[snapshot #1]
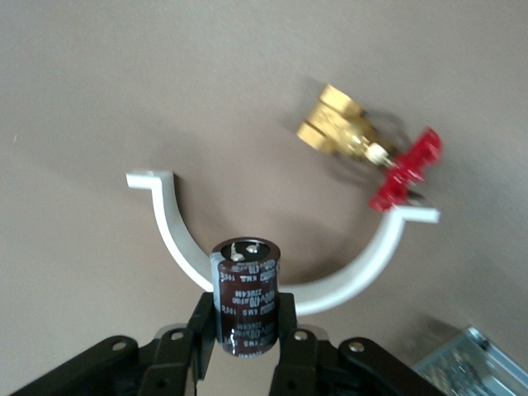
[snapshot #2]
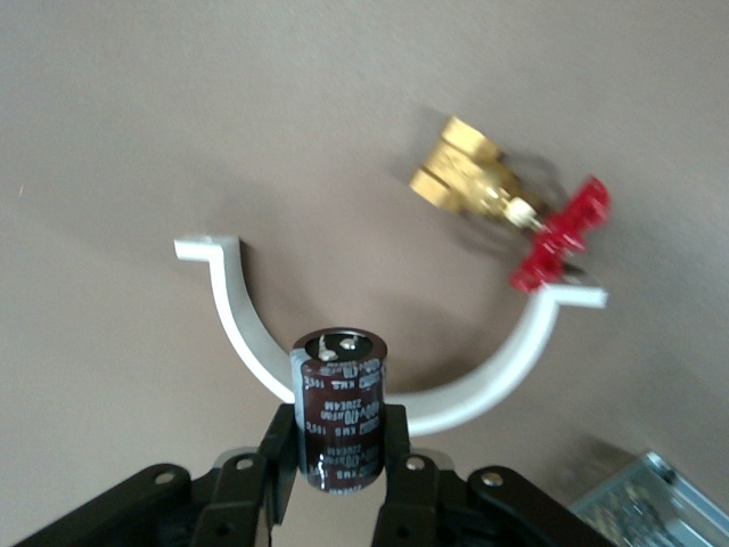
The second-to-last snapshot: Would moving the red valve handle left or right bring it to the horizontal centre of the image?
left

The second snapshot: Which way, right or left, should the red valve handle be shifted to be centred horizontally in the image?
left

